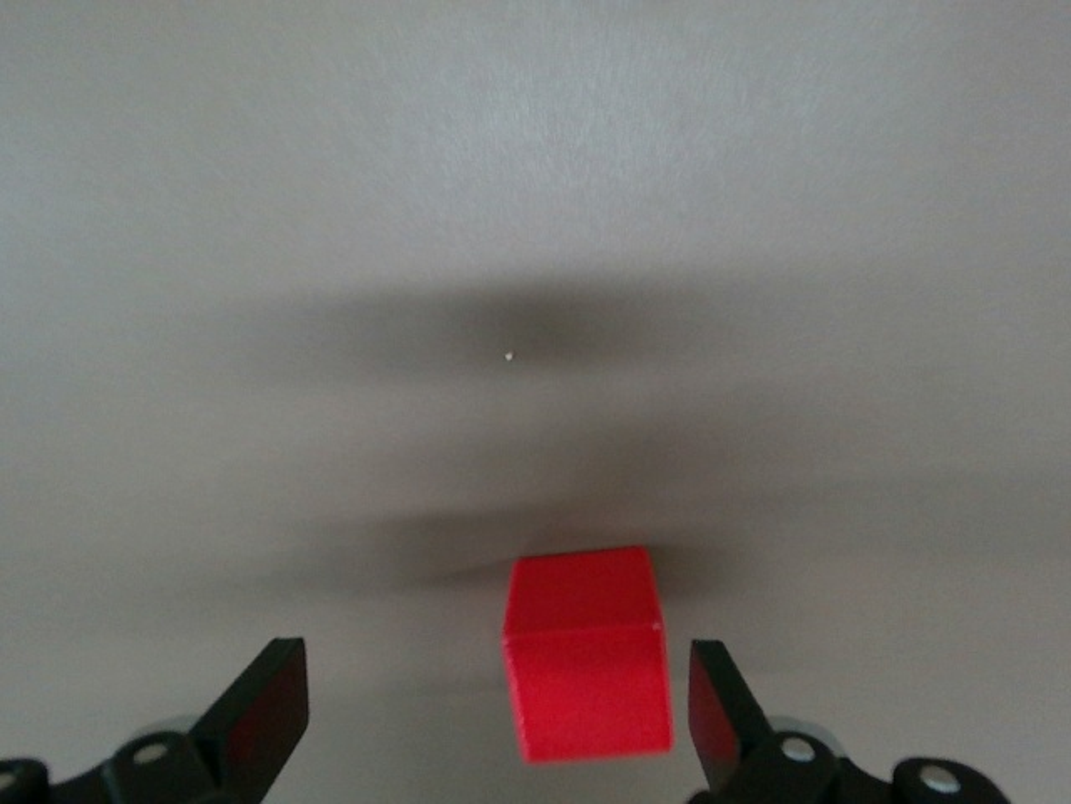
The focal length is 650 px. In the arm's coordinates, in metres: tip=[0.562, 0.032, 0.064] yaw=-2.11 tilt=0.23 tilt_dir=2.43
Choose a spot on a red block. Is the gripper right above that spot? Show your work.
Red block: at (581, 635)
Going straight down, the gripper lands at: (519, 518)
Offset right in the image ≈ 0.021 m
Offset up in the image ≈ -0.015 m
Image right, in the arm's axes = (cos(yaw), sin(yaw)) = (cos(-2.11), sin(-2.11)) = (-0.513, -0.858)
Image up, in the arm's axes = (-sin(yaw), cos(yaw)) = (0.858, -0.513)
Move = offset right * image right + offset up * image up = 0.021 * (-0.513, -0.858) + (-0.015) * (0.858, -0.513) = (-0.024, -0.010) m
Goal = tip + move = (0.562, 0.032) + (-0.024, -0.010) = (0.538, 0.022) m
Length of the move = sqrt((-0.024)^2 + (-0.010)^2) = 0.026 m
Lined up (within 0.02 m)? 0.026 >= 0.02, so no
